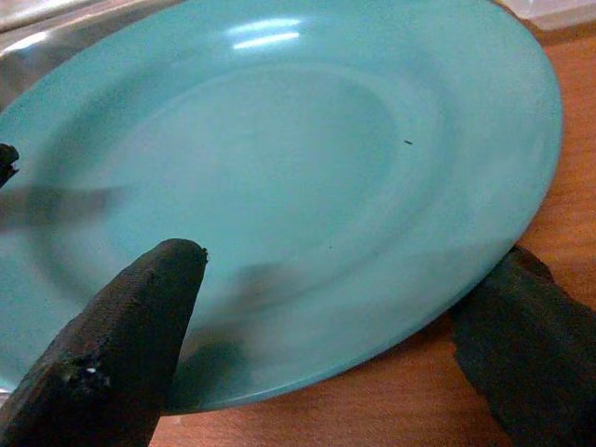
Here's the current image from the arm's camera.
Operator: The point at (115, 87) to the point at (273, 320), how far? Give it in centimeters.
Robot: 16.8 centimeters
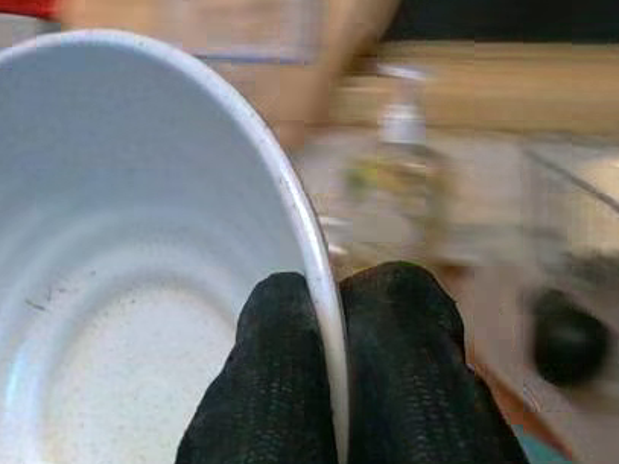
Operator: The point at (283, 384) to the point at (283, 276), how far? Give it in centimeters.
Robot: 2.2 centimeters
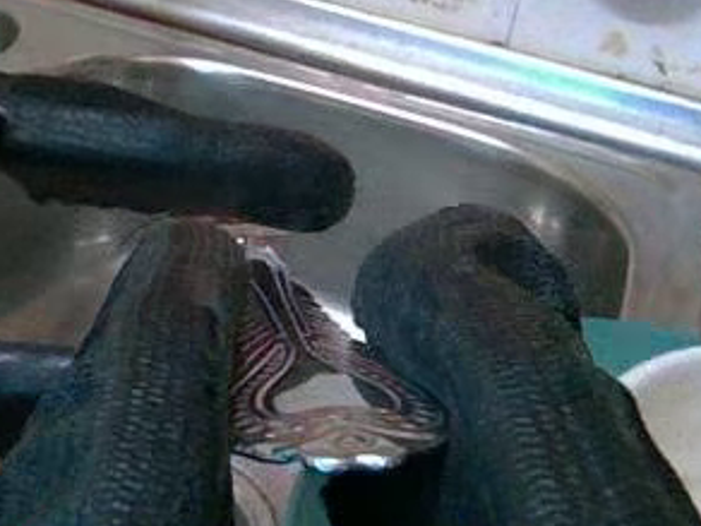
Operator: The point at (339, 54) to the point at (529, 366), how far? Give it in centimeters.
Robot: 55.4 centimeters
